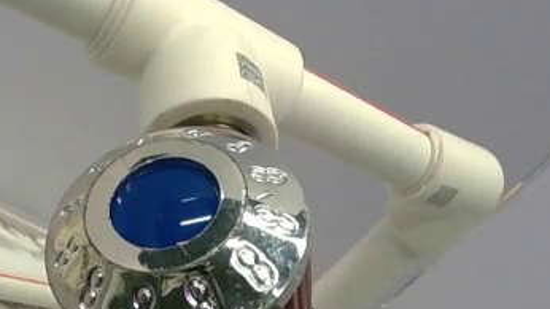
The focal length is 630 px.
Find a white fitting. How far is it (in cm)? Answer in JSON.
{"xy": [158, 10], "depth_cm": 17.0}
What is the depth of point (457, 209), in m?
0.236
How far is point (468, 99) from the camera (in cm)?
56.3
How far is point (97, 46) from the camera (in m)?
0.175
